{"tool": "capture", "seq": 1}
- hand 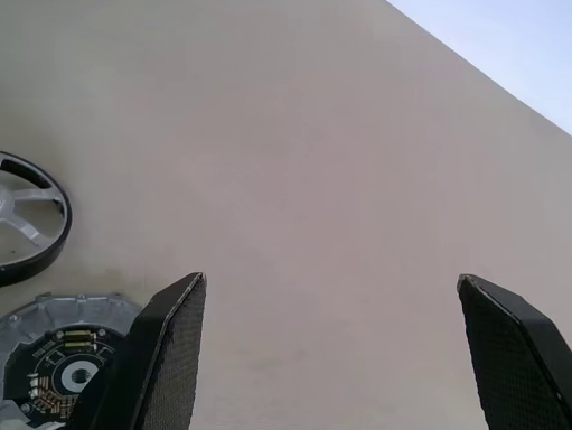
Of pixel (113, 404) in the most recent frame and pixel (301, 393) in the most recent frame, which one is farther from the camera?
pixel (301, 393) in the most recent frame
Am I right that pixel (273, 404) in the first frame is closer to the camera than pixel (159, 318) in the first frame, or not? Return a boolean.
false
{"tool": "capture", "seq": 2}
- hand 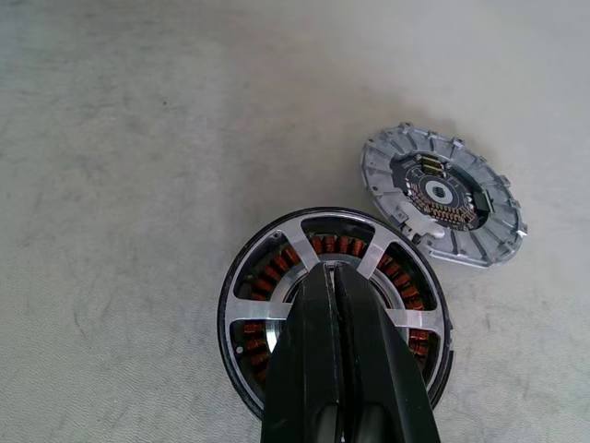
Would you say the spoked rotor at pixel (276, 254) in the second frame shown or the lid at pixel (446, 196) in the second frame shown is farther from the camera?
the lid
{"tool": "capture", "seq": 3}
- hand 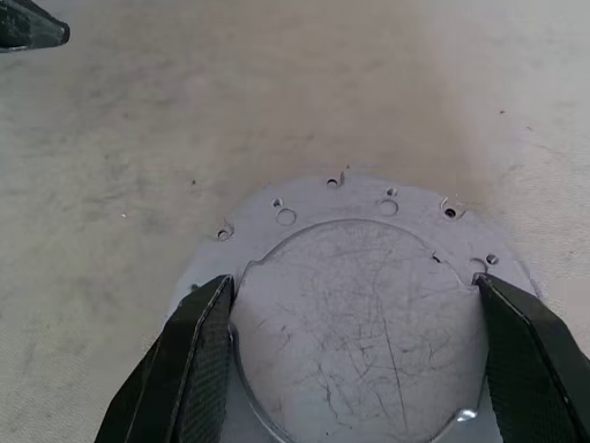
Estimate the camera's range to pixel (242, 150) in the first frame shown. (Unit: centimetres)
roughly 33.0 centimeters
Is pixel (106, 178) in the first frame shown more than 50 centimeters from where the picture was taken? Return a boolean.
false
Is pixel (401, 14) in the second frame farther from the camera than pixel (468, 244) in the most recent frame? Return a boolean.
true
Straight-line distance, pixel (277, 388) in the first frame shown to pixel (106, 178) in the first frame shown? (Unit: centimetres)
roughly 16.2 centimeters
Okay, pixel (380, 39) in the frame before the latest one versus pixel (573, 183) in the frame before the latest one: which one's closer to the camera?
pixel (573, 183) in the frame before the latest one
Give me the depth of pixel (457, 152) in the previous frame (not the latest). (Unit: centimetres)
roughly 20.4 centimeters
